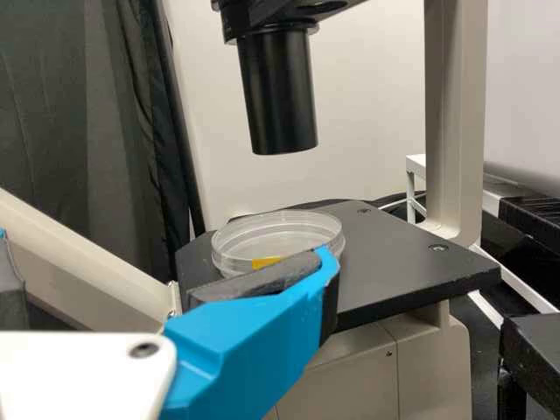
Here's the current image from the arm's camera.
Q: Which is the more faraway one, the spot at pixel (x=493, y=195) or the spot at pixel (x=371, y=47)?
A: I think the spot at pixel (x=371, y=47).
